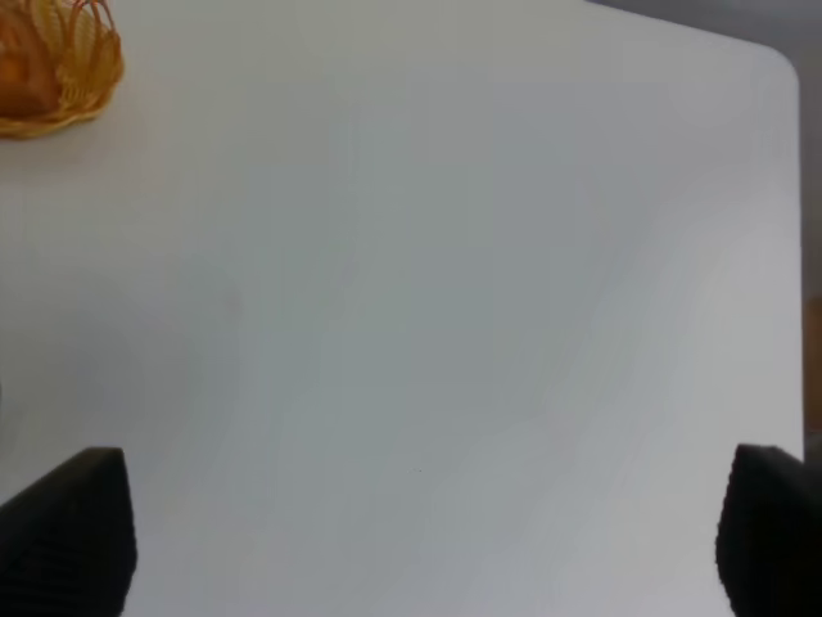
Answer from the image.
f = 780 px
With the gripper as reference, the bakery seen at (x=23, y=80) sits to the left.
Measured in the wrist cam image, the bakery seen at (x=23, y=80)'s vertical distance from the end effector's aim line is 2.0 cm up.
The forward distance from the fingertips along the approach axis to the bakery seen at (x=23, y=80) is 37.4 cm.
